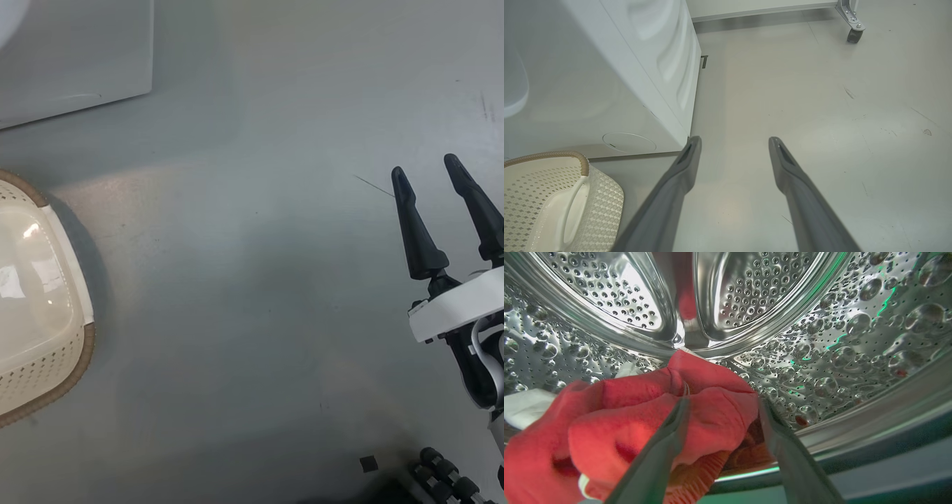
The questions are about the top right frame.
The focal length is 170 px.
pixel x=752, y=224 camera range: 327 mm
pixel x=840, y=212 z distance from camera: 316 mm
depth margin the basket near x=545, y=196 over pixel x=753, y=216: 66 mm
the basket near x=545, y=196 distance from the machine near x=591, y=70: 417 mm
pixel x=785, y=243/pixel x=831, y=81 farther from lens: pixel x=831, y=81
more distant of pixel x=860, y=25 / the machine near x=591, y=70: pixel x=860, y=25
